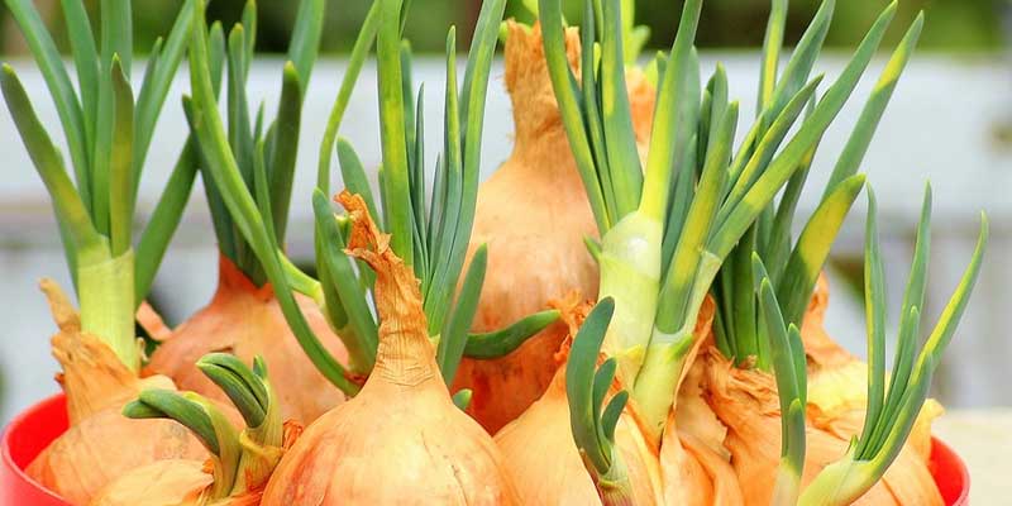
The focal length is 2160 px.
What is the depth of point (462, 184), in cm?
49.9
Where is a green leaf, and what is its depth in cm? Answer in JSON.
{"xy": [877, 327], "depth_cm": 47.1}
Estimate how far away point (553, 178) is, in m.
0.545
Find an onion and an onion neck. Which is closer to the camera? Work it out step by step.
Onion: pixel (540, 234), depth ≈ 53.0 cm
Onion neck: pixel (391, 302), depth ≈ 46.2 cm
Compare the depths: 46.2 < 53.0
Closer: onion neck
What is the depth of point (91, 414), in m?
0.526
